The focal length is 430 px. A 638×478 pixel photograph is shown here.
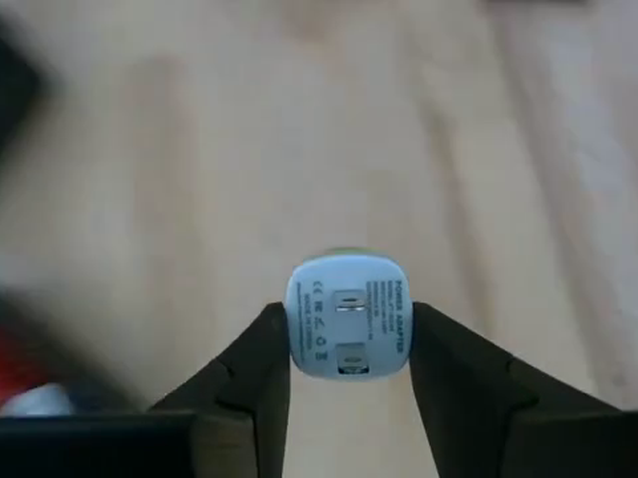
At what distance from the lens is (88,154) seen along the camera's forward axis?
0.901 feet

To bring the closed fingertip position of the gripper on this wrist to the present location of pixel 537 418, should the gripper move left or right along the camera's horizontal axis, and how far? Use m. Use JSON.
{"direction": "right", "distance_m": 0.021}

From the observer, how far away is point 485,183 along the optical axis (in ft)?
0.755

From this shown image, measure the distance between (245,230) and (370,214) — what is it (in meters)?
0.073

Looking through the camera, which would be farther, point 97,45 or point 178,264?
point 97,45

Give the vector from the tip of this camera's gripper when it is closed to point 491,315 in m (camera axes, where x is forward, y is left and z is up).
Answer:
(0.111, -0.081, -0.019)

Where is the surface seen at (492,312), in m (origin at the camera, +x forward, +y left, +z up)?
(0.221, -0.088, -0.038)

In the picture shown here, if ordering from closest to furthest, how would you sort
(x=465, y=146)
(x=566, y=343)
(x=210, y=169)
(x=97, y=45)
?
(x=566, y=343), (x=465, y=146), (x=210, y=169), (x=97, y=45)

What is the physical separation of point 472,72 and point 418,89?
0.030m

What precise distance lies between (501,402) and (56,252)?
0.284 meters

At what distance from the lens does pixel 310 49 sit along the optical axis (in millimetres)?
259

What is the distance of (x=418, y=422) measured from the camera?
0.722ft

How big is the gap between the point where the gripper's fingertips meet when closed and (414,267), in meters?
0.129

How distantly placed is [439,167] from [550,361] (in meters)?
0.113

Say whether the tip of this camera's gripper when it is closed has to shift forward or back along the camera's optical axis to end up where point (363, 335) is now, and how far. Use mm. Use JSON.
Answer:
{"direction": "back", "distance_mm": 18}

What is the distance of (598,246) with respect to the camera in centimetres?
21.7

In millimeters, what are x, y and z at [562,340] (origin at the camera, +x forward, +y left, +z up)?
(214, -120, -50)

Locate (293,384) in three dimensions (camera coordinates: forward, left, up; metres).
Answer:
(0.233, 0.014, -0.079)

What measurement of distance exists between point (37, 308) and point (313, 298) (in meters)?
0.250

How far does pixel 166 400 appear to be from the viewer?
0.061m

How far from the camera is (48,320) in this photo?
263 millimetres

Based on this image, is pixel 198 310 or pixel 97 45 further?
pixel 97 45

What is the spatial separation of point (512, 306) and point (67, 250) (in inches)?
10.40

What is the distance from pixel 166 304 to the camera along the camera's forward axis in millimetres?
252

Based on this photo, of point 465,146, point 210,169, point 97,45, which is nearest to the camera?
point 465,146

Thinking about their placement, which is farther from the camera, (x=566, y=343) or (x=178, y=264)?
(x=178, y=264)

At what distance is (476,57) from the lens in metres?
0.241
